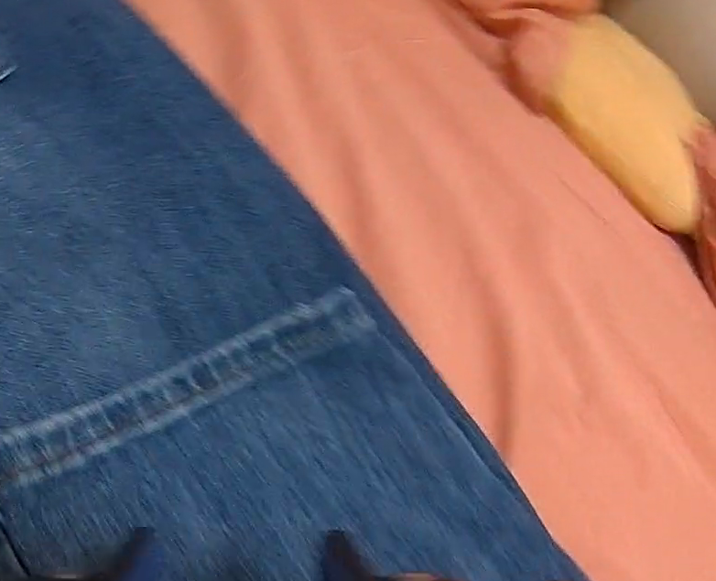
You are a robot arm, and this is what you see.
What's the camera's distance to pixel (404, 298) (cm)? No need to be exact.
~34 centimeters
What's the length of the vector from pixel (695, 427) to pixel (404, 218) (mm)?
~257 millimeters
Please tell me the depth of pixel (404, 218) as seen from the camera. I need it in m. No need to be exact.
~0.37 meters
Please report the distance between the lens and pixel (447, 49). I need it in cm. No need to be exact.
~54 centimeters
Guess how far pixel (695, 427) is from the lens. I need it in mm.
~428 millimeters
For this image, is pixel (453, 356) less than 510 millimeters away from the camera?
Yes
